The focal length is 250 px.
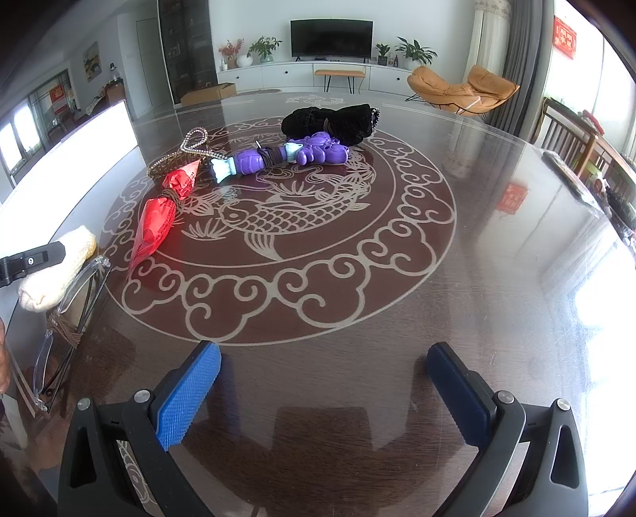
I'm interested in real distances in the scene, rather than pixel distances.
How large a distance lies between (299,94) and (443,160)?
1.074ft

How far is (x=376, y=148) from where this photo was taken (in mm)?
226

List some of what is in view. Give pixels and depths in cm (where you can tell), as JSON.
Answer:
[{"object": "pouch", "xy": [56, 275]}, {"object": "dark patterned table", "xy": [477, 239], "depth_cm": 15.1}]

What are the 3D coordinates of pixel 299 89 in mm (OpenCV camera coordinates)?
(-245, -1977, 2105)

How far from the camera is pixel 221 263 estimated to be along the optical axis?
5.41 inches

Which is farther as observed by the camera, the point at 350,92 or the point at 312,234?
the point at 350,92

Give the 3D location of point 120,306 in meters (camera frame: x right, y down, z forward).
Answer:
(-0.131, 0.023, 0.117)

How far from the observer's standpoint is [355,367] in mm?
103

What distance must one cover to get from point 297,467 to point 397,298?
0.314 feet

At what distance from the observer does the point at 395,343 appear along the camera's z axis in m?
0.11

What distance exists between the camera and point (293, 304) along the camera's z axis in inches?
4.79

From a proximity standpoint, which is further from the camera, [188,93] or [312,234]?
[188,93]

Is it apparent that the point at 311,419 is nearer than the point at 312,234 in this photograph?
Yes

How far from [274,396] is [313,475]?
0.04 metres

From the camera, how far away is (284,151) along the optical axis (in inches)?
7.33

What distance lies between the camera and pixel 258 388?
97mm

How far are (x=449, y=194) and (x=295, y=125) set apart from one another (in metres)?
0.16

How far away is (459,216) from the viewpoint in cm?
16.4
